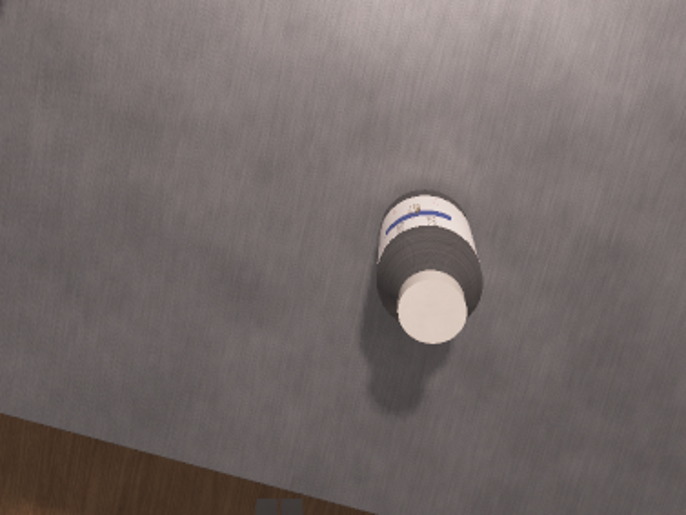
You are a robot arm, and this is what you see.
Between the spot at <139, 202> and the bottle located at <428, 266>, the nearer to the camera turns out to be the bottle located at <428, 266>.
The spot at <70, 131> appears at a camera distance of 20.2 inches.
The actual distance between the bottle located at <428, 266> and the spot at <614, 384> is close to 7.4 inches.
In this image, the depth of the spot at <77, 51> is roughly 19.6 inches.
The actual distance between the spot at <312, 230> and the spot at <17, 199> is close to 7.3 inches.
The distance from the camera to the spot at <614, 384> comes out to 21.3 inches.
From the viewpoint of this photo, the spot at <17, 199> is 20.8 inches away.
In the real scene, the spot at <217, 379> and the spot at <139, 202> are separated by 4.8 inches, point to point.
